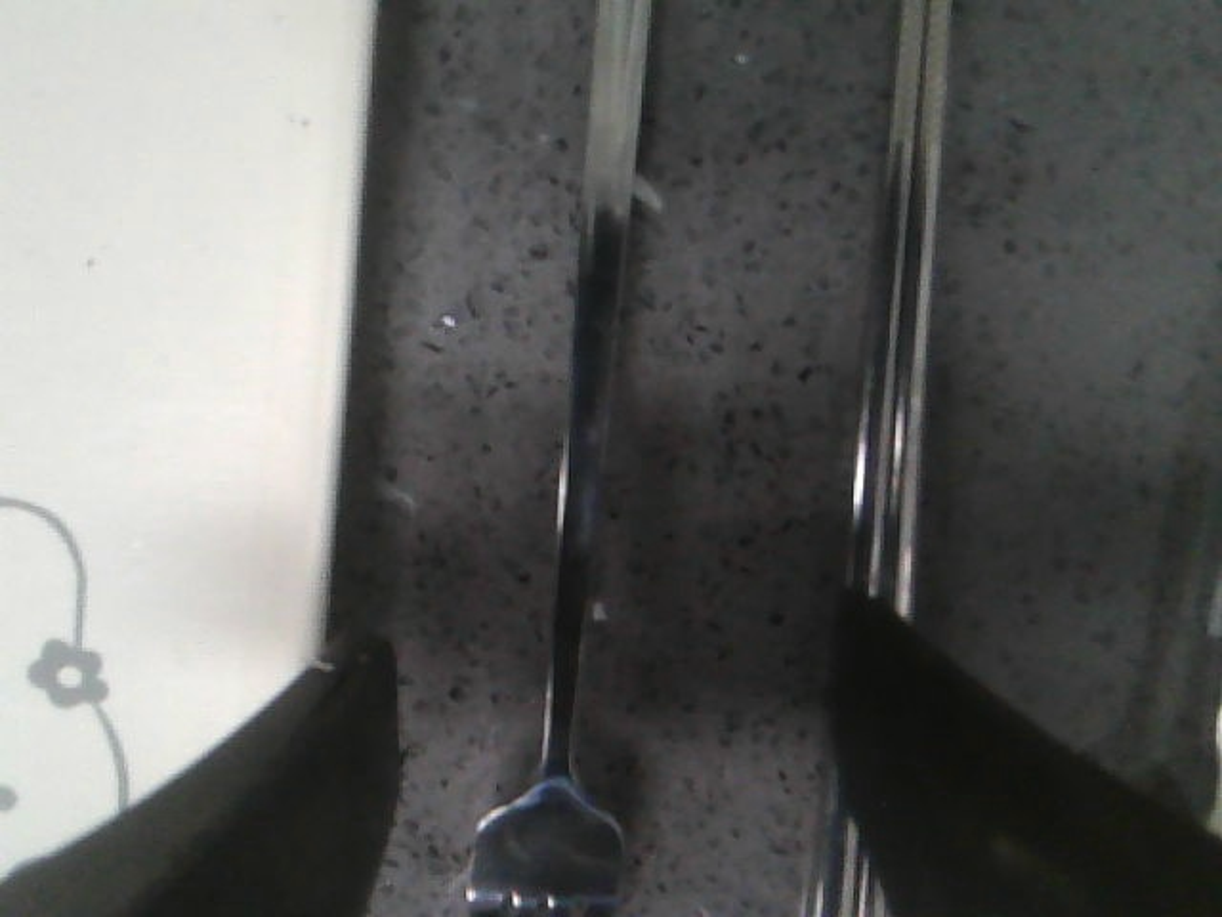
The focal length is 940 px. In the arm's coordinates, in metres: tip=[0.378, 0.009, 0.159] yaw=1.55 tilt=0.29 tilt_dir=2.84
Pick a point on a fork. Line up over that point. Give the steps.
Fork: at (583, 480)
Where the gripper would land: (606, 606)
Gap right in the image ≈ -0.003 m
Gap up in the image ≈ 0.022 m
Image right, in the arm's axes = (cos(yaw), sin(yaw)) = (cos(1.55), sin(1.55)) = (0.021, 1.000)
Image up, in the arm's axes = (-sin(yaw), cos(yaw)) = (-1.000, 0.021)
Move = gap right * image right + gap up * image up = -0.003 * (0.021, 1.000) + 0.022 * (-1.000, 0.021) = (-0.022, -0.003) m
Goal = tip + move = (0.378, 0.009) + (-0.022, -0.003) = (0.356, 0.006) m
Length of the move = sqrt((-0.022)^2 + (-0.003)^2) = 0.022 m
Lined up before moving (within 0.02 m)? 0.022 >= 0.02, so no
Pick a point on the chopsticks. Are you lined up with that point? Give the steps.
Chopsticks: at (900, 344)
Where the gripper would land: (606, 606)
Gap right in the image ≈ 0.050 m
Gap up in the image ≈ 0.043 m
Image right, in the arm's axes = (cos(yaw), sin(yaw)) = (cos(1.55), sin(1.55)) = (0.021, 1.000)
Image up, in the arm's axes = (-sin(yaw), cos(yaw)) = (-1.000, 0.021)
Move = gap right * image right + gap up * image up = 0.050 * (0.021, 1.000) + 0.043 * (-1.000, 0.021) = (-0.042, 0.051) m
Goal = tip + move = (0.378, 0.009) + (-0.042, 0.051) = (0.336, 0.060) m
Length of the move = sqrt((-0.042)^2 + 0.051^2) = 0.066 m
Lined up (within 0.02 m)? 0.066 >= 0.02, so no
